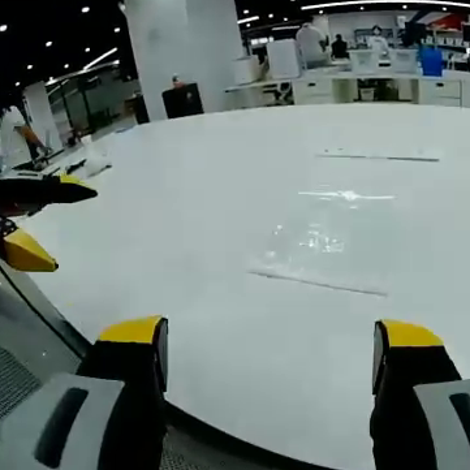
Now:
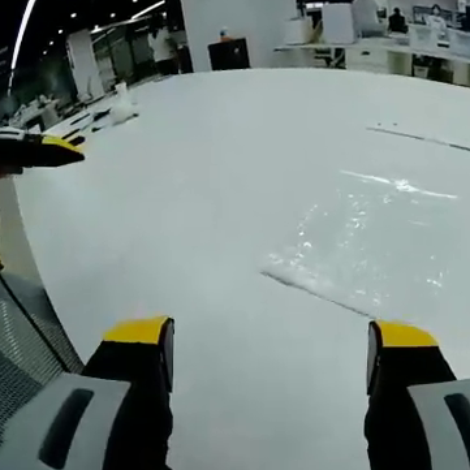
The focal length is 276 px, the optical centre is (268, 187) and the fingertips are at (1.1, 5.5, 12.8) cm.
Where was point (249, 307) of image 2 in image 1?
[247, 298]
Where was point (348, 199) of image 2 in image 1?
[310, 211]
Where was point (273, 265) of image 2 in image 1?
[258, 266]
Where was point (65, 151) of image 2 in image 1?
[81, 189]
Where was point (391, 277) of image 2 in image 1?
[358, 264]
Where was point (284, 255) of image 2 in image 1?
[266, 258]
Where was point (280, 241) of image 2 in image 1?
[260, 248]
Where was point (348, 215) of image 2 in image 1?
[313, 222]
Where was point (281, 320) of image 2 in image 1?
[275, 302]
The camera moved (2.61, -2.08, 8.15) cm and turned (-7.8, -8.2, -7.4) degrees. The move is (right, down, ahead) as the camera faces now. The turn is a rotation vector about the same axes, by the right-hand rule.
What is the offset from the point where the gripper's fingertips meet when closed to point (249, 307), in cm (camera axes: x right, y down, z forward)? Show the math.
In image 1: (247, 298)
Lens distortion: small
Without the rotation = (247, 298) rotated by (7.8, 8.2, 7.4) degrees = (275, 255)
Disparity in y = 255 − 307 = -52 px
Pixels from centre = 255 − 187 = 68 px
Depth = (focal length × move down − pixels from centre × move ahead) ÷ disparity = (276 × (-2.08) − 68 × 8.15) ÷ (-52) = (-574.08 − 554.2) ÷ (-52) = -1128.28 ÷ (-52) = 21.7 cm
Right of the camera ≈ -1.6 cm
Down from the camera ≈ 10.2 cm
Offset = (right, down, depth) − fingertips = (-1.6, 10.2, 21.7) − (1.1, 5.5, 12.8) = (-2.7, 4.7, 8.9) cm
Between the fingers? no
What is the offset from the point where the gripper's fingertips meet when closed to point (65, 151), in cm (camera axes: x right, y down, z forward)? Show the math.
In image 1: (81, 189)
Lens distortion: too large to triangulate
Depth by eye ≈ 21.0 cm
Right of the camera ≈ -19.3 cm
Down from the camera ≈ -3.4 cm
Offset = (right, down, depth) − fingertips = (-19.3, -3.4, 21.0) − (1.1, 5.5, 12.8) = (-20.4, -8.9, 8.2) cm
Between the fingers? no
